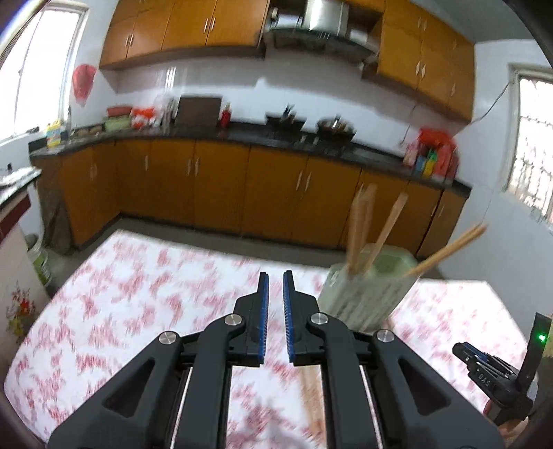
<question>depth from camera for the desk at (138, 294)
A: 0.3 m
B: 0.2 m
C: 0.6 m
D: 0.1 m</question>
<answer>A: 0.3 m</answer>
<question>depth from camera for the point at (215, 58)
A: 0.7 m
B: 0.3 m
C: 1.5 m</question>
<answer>C: 1.5 m</answer>
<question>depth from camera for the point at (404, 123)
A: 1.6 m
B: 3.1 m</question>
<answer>A: 1.6 m</answer>
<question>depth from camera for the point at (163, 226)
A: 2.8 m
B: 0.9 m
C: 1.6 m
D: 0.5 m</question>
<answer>C: 1.6 m</answer>
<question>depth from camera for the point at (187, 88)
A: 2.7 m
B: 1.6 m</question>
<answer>B: 1.6 m</answer>
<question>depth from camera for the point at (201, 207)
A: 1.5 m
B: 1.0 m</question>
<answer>A: 1.5 m</answer>
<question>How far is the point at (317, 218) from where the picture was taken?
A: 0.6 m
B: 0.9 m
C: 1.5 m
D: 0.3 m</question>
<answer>C: 1.5 m</answer>
